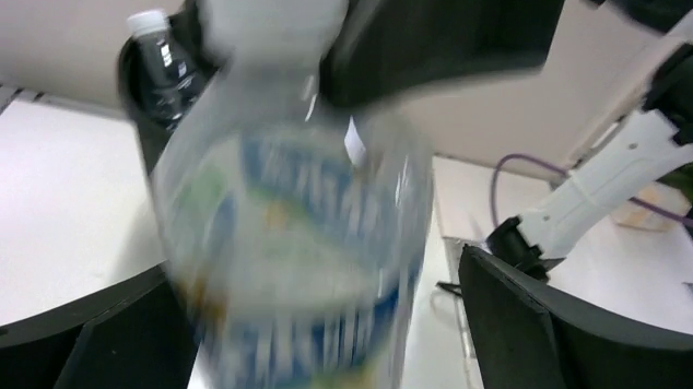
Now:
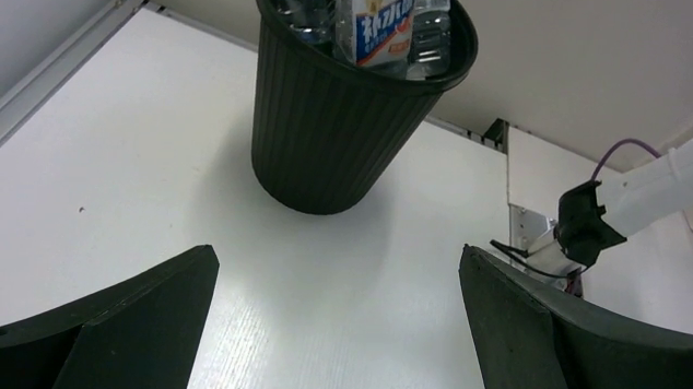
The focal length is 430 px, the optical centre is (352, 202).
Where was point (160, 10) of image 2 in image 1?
[37, 98]
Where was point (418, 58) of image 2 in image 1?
hidden
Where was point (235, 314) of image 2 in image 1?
out of view
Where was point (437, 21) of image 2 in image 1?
hidden
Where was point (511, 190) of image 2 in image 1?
[443, 223]
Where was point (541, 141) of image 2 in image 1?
[464, 165]
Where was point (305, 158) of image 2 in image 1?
hidden
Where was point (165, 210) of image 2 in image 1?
hidden
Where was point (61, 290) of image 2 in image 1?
out of view
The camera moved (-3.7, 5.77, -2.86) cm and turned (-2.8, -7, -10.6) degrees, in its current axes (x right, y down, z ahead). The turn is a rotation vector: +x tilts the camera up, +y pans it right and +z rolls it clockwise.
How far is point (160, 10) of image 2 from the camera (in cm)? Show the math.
In image 1: (37, 98)
Lens distortion: small
Corrected for the turn = (37, 98) rotated by (2.8, 7, 10.6) degrees = (131, 36)
Parallax in x = 131 - 160 = -29 px
Pixels from centre = 131 - 352 = -221 px
Depth = (focal length × move right - pixels from centre × move ahead) / parallax = (430 × (-3.7) - (-221) × (-2.86)) / (-29) = (-1591 - 632.06) / (-29) = -2223.06 / (-29) = 76.7 cm
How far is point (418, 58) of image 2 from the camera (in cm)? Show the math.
In image 1: hidden, so can't triangulate
Depth ≈ 46.8 cm
